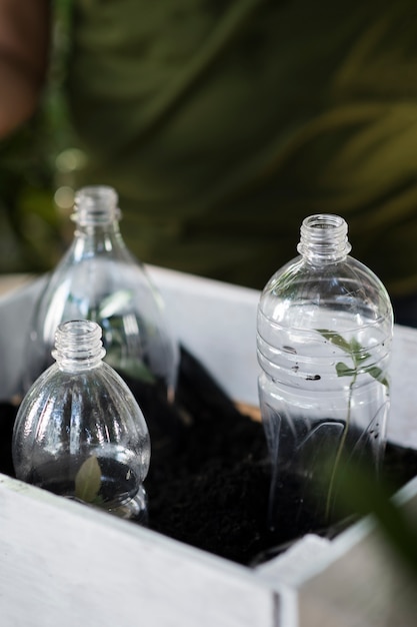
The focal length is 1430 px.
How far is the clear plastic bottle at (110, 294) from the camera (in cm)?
107.5
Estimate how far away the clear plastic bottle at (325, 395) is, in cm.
93.8
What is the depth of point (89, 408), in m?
0.874
